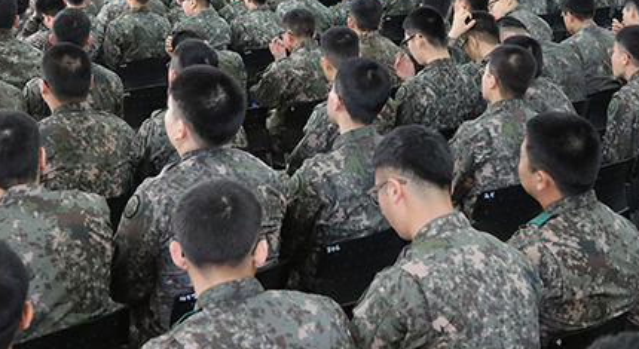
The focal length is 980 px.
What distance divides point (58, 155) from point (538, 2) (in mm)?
6816

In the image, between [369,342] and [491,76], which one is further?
[491,76]

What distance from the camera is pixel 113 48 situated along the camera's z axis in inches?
294

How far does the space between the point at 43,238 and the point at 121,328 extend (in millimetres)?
345

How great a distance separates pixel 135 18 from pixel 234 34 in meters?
0.86

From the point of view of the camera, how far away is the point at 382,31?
9.36m

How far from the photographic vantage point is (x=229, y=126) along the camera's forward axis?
334cm

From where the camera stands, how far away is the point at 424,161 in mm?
2666

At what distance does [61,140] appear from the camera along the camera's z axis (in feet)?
13.3

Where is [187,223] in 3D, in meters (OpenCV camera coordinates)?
(-0.30, 0.11, 2.22)

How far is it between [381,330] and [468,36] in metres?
3.44

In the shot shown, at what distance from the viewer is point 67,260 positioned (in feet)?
9.33

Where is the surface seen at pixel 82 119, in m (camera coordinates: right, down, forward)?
(-0.99, -0.23, 4.13)

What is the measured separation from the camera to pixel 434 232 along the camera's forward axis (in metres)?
2.58

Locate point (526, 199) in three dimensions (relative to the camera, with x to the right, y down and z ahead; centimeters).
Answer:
(82, 10, 390)

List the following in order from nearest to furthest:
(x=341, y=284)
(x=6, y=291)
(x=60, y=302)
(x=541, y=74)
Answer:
(x=6, y=291), (x=60, y=302), (x=341, y=284), (x=541, y=74)

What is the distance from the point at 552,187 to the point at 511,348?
663 mm

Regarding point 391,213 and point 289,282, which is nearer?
point 391,213

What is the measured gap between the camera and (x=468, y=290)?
7.90 feet

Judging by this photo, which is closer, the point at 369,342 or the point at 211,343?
the point at 211,343

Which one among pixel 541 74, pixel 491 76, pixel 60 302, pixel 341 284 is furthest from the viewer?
pixel 541 74

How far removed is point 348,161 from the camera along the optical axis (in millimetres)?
3592

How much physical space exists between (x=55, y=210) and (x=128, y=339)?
430mm
